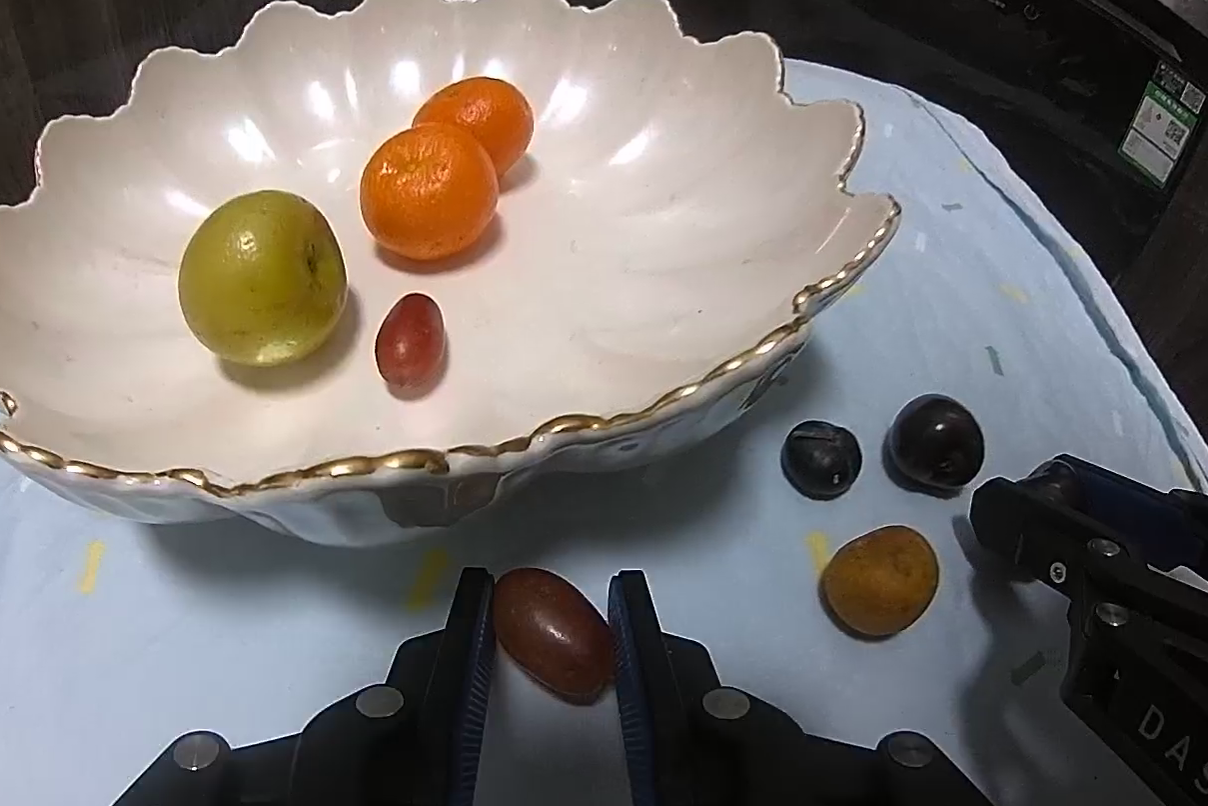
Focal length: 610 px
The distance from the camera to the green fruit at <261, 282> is 13.5 centimetres.
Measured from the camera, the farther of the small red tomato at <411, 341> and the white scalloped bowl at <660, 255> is the white scalloped bowl.
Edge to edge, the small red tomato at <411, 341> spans 1.8 centimetres.
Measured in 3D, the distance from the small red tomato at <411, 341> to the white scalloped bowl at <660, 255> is 9.0 centimetres.
